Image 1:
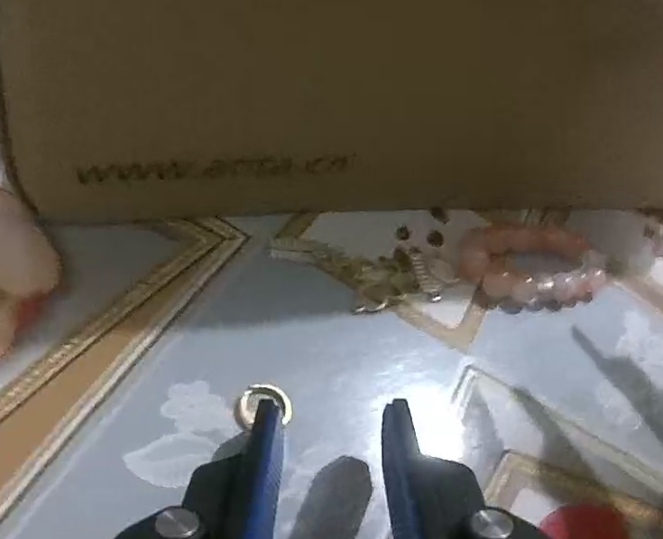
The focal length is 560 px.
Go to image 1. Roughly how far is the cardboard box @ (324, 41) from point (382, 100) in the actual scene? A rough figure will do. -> The Euclidean distance from the cardboard box @ (324, 41) to point (382, 100) measures 1 inch.
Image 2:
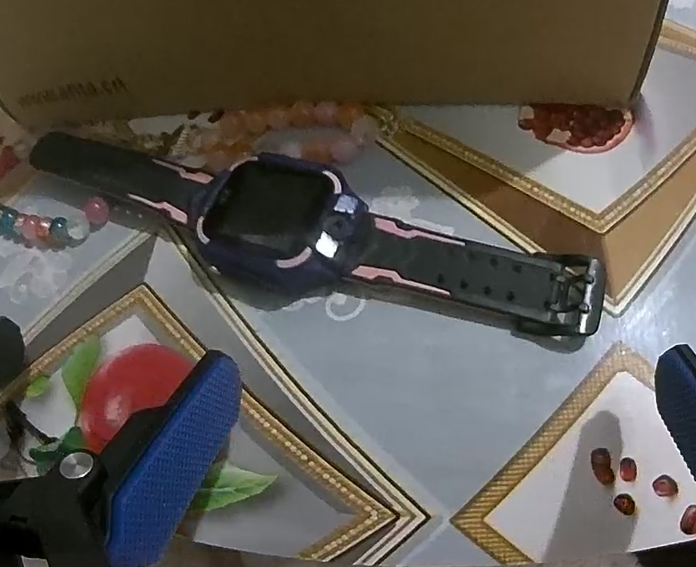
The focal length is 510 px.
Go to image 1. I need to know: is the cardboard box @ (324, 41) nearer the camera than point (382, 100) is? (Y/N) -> Y.
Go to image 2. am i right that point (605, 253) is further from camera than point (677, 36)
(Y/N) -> N.
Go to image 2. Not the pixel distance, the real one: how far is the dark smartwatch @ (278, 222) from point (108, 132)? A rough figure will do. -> Going straight from the dark smartwatch @ (278, 222) to point (108, 132) covers 5 inches.
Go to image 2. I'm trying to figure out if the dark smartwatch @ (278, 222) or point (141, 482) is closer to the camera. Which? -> Of the two, the dark smartwatch @ (278, 222) and point (141, 482), the one nearest the camera is point (141, 482).
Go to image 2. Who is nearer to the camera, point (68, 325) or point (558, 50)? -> Between point (68, 325) and point (558, 50), the one more in the foreground is point (558, 50).
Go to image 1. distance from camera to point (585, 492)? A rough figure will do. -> Looking through the camera, point (585, 492) is about 6 inches away.
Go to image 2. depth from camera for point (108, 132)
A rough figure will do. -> Point (108, 132) is at a depth of 8 inches.
